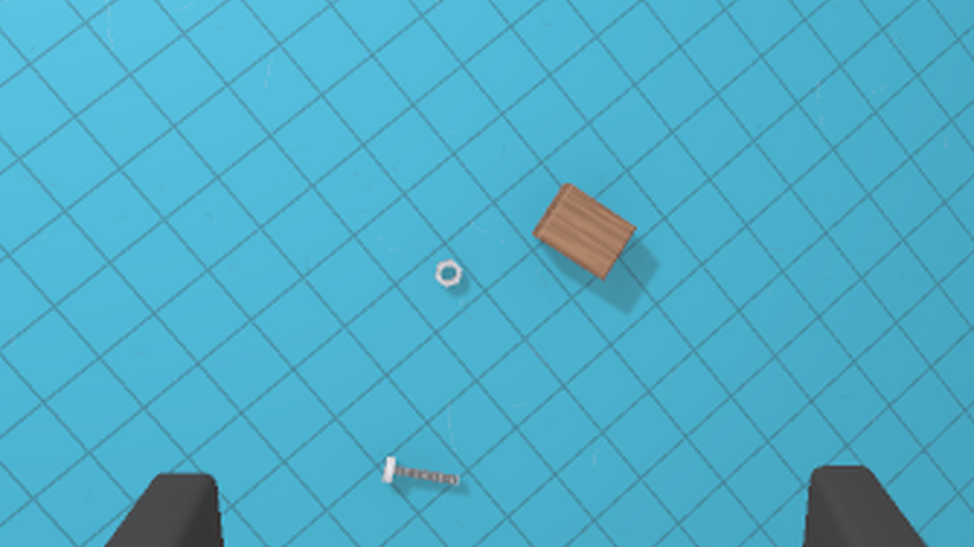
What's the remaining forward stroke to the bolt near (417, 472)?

About 22.7 cm.

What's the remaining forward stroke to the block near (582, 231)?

About 25.3 cm.

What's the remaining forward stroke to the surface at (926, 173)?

About 29.6 cm.

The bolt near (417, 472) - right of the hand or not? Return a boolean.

False

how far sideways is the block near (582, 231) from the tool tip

2.7 cm to the right.

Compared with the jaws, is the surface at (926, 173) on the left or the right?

Right.

